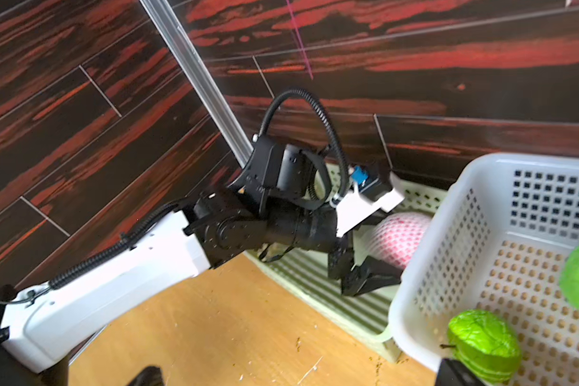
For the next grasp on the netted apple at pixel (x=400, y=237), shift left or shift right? Right.
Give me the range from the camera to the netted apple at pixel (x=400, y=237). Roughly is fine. ~0.42m.
